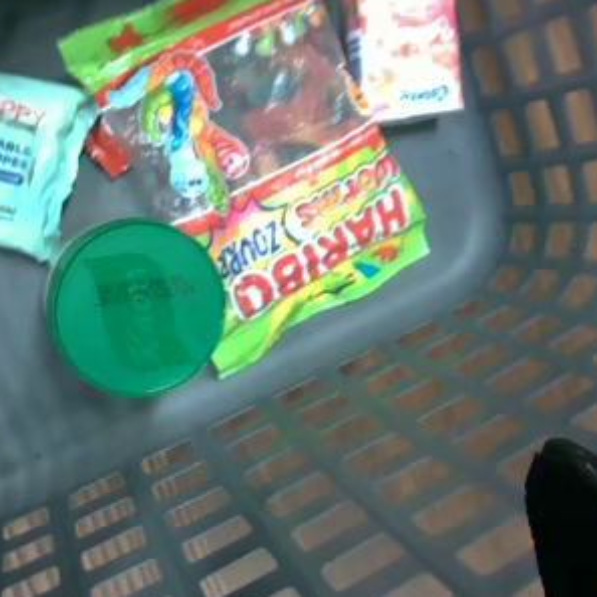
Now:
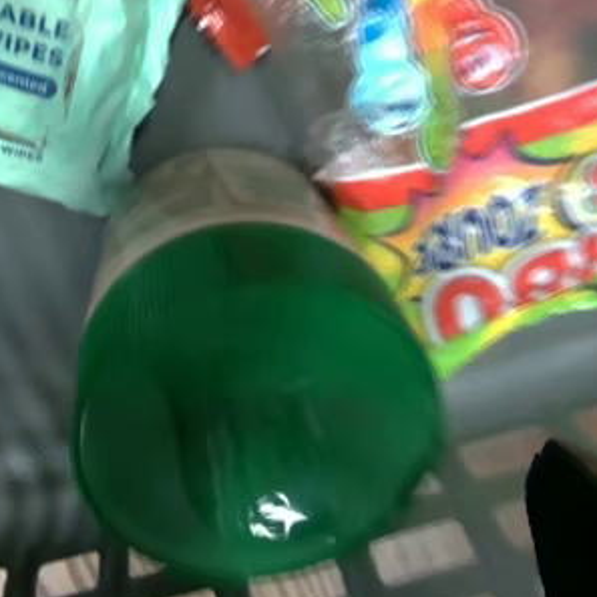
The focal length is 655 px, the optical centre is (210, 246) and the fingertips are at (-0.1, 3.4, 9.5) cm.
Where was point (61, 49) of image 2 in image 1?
[26, 160]
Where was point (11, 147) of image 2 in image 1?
out of view
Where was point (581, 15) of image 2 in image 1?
[271, 137]
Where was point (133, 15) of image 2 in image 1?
[60, 145]
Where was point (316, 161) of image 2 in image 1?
[160, 218]
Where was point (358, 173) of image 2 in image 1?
[181, 219]
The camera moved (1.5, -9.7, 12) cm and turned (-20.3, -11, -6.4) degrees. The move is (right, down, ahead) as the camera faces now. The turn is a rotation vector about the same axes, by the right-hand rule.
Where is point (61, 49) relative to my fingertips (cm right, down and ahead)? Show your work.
Match in image 1: (26, 160)
Lens distortion: small
Corrected for the turn = (26, 160) rotated by (20.3, 11, 6.4) degrees = (169, -107)
Parallax in y = -107 - 49 = -156 px
Pixels from centre = -107 - 246 = -353 px
Depth = (focal length * move down - pixels from centre * move ahead) / parallax = (655 * (-9.7) - (-353) * 12) / (-156) = (-6353.5 - (-4236)) / (-156) = -2117.5 / (-156) = 13.6 cm
Right of the camera = (x - centre x) * depth / focal length = (61 - 210) * 13.6 / 655 = -3.1 cm
Down from the camera = (y - centre y) * depth / focal length = (49 - 246) * 13.6 / 655 = -4.1 cm
Offset = (right, down, depth) - fingertips = (-3.1, -4.1, 13.6) - (-0.1, 3.4, 9.5) = (-3.0, -7.5, 4.1) cm
Is that point where the fingertips would close? no
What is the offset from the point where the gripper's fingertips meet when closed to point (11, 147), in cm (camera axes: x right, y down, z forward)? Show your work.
Match in image 1: out of view, so can't triangulate
Depth by eye: about 14.9 cm
Right of the camera = (x - centre x) * depth / focal length = (11 - 210) * 14.9 / 655 = -4.5 cm
Down from the camera = (y - centre y) * depth / focal length = (147 - 246) * 14.9 / 655 = -2.3 cm
Offset = (right, down, depth) - fingertips = (-4.5, -2.3, 14.9) - (-0.1, 3.4, 9.5) = (-4.4, -5.7, 5.4) cm
Is that point where the fingertips would close? no
